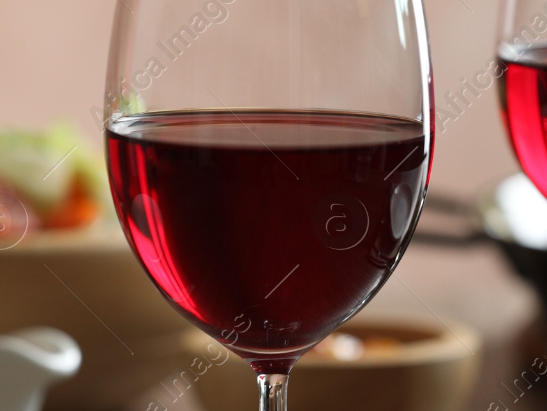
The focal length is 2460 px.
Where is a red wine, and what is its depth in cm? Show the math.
Position in the image: (267, 217)
Endpoints: (117, 210), (413, 223)
Apparent size = sqrt((413 - 117)^2 + (223 - 210)^2) = 296 px
Real size: about 7.5 cm
Depth = focal length * real size / apparent size = 2460 * 7.5 / 296 = 62.3 cm
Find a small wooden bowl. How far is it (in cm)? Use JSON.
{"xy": [354, 399], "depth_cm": 83.5}
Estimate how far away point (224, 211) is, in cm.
61.9
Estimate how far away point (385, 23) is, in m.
0.62
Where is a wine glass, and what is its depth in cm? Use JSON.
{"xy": [270, 192], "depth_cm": 61.5}
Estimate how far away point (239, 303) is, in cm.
63.0
